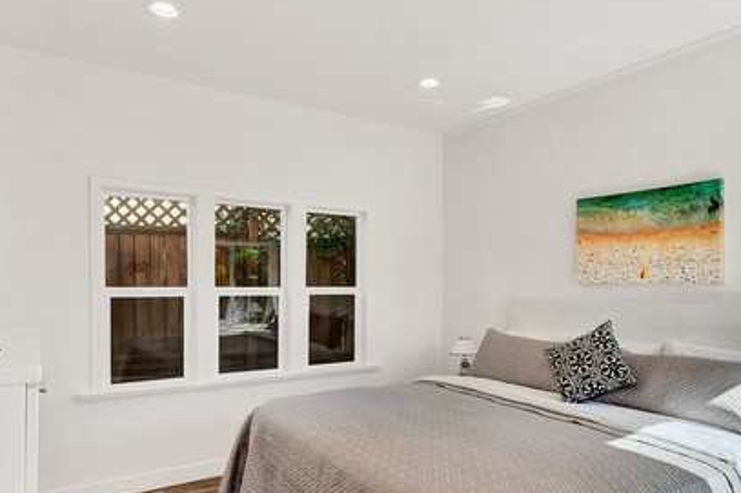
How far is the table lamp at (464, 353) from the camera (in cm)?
421.1
